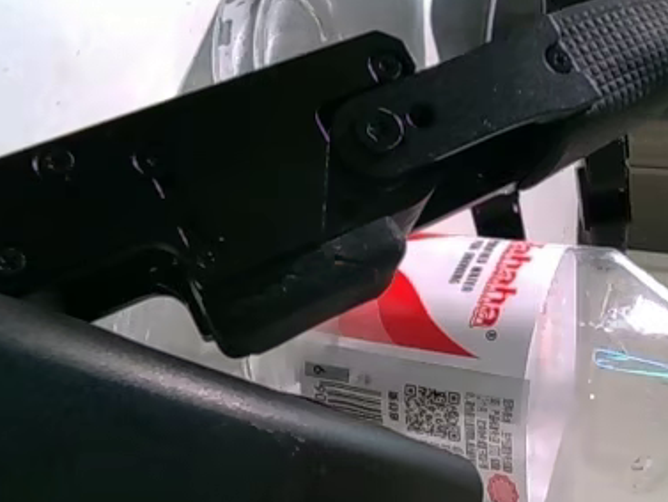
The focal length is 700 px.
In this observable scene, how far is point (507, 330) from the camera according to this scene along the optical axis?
15.1cm

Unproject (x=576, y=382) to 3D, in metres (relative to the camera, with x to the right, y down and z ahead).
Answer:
(0.054, 0.029, 0.150)

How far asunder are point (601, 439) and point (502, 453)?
2.3cm

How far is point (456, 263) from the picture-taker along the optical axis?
167 mm

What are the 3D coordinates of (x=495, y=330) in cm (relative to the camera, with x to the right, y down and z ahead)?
(3.6, 1.8, 15.2)

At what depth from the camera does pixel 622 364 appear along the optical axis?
0.492ft

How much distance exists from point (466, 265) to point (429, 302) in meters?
0.01

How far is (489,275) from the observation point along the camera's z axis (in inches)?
6.34

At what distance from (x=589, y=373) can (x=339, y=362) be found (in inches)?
2.28

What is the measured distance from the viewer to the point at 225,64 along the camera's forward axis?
0.20 m

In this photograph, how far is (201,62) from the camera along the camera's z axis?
196 mm

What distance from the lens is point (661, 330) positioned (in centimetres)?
15.3

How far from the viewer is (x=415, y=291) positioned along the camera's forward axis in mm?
163

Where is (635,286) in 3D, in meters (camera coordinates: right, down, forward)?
(0.073, 0.008, 0.160)

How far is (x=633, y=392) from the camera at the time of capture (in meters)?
0.15
